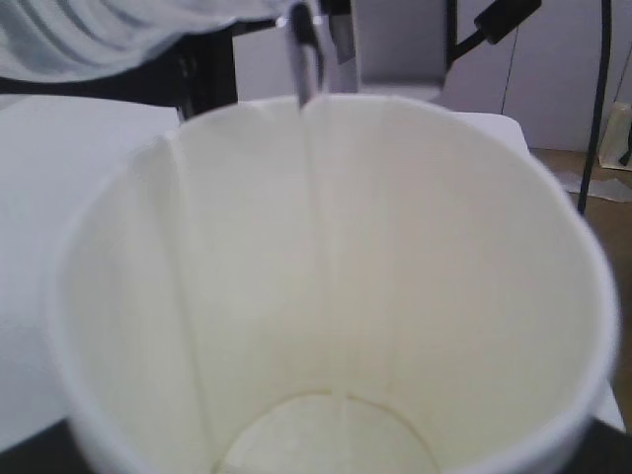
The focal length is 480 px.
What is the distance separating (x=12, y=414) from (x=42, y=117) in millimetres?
419

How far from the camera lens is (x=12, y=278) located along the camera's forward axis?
304 mm

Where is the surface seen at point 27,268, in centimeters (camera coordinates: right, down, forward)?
(-18.5, 3.0, 31.3)

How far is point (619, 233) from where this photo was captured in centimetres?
151.6

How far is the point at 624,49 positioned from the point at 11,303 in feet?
5.991

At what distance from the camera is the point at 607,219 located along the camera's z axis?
1.583 metres

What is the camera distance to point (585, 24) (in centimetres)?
150.0

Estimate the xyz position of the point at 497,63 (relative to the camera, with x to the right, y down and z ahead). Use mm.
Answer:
(601, -522, 1624)

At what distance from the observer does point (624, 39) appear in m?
1.546

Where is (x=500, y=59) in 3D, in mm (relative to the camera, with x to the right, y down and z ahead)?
(607, -531, 1614)

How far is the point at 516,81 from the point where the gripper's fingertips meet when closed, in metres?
1.733

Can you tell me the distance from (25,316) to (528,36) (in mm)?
1660

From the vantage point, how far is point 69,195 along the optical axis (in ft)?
1.294

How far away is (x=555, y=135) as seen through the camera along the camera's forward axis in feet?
5.605

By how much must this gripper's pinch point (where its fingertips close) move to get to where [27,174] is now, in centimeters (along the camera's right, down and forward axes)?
(-25.4, -7.2, 30.7)

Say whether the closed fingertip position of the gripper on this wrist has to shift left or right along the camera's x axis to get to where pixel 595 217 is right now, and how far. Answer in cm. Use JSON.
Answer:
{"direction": "right", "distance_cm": 90.7}

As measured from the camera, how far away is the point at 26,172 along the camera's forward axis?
0.432 m

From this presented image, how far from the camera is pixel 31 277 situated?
0.998 ft

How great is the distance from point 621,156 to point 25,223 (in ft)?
6.317

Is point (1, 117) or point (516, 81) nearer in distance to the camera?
point (1, 117)

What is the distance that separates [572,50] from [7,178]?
1635 millimetres

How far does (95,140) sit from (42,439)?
46.8cm
